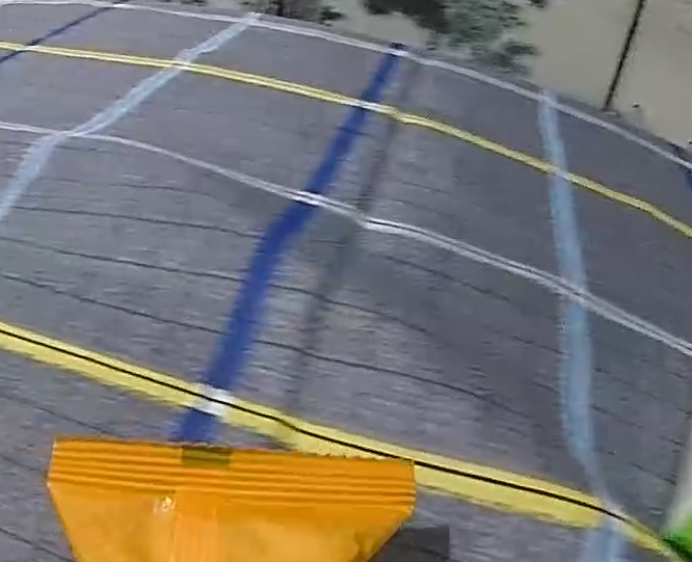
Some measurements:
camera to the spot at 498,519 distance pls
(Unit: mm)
140 millimeters
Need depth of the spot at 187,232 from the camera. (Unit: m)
0.21 meters
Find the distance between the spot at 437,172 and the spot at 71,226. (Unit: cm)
16 centimeters
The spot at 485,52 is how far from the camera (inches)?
34 inches
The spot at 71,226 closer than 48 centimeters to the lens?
yes
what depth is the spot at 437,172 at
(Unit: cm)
28 centimeters
